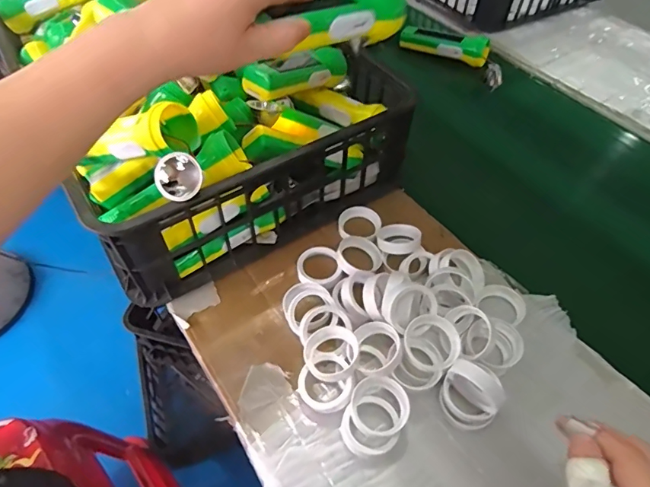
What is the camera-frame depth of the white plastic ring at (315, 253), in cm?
53.2
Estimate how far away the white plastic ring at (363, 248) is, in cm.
53.3
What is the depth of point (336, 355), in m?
0.434
